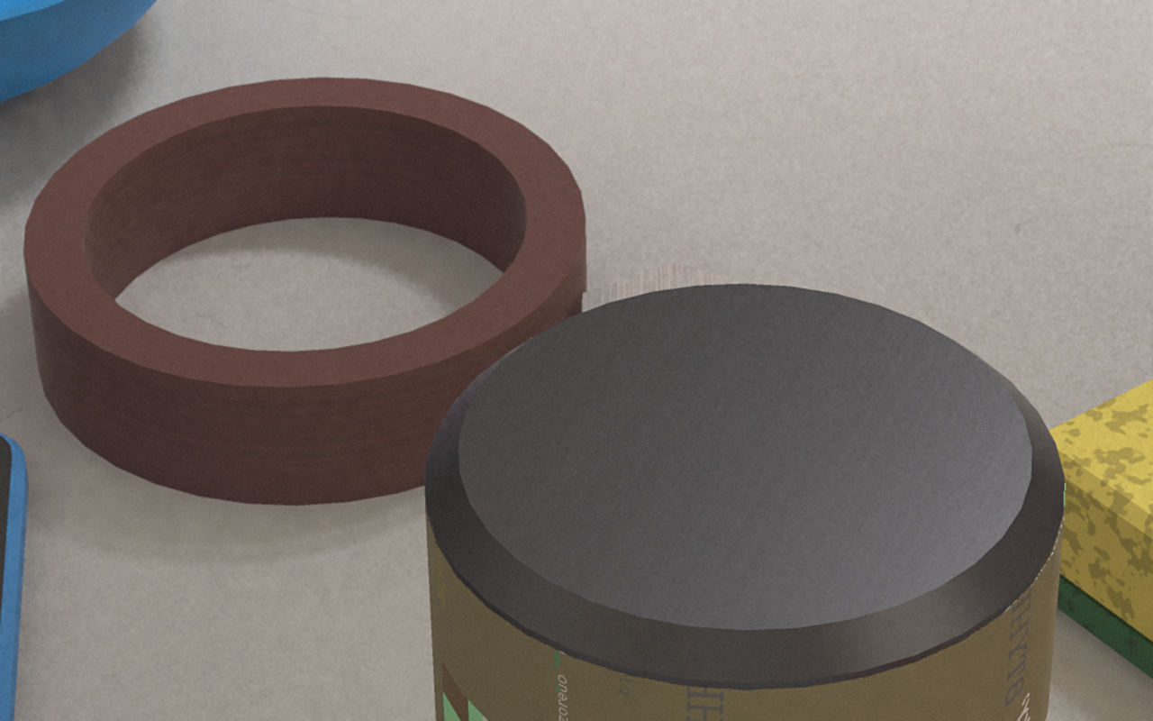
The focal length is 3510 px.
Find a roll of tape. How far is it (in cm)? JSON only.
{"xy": [273, 175], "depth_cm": 63.8}
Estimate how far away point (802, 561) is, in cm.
38.7
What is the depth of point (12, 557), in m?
0.55
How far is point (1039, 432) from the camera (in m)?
0.41
